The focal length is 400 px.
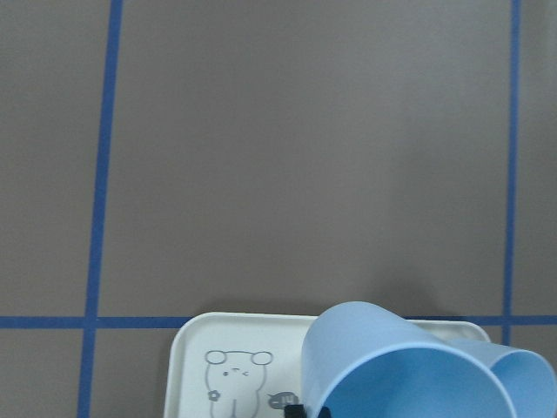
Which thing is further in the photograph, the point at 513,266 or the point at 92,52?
the point at 513,266

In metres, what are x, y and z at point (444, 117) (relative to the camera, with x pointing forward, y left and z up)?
(0.409, -0.167, 0.095)

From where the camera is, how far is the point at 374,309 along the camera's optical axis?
0.220 metres

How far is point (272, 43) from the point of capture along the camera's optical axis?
378 millimetres

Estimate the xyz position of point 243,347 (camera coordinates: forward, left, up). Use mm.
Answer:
(360, 32, -121)

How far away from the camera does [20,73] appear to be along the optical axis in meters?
0.336

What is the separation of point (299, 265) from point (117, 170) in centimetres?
18.1

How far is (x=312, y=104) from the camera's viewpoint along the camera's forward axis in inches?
15.09

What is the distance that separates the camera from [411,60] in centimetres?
40.5

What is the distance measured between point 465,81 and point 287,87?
0.615 ft

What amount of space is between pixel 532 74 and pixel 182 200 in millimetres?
388

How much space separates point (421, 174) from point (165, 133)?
24.7 centimetres

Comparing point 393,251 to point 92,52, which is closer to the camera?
point 92,52

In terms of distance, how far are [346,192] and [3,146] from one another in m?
0.298

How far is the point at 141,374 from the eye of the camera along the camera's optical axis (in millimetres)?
345

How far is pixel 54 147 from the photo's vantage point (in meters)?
0.339

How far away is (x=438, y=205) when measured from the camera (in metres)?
0.404

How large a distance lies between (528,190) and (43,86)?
0.475 metres

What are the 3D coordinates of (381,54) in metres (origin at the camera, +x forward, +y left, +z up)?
(0.399, -0.101, 0.154)

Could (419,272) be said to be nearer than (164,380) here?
No

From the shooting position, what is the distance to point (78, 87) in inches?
13.57
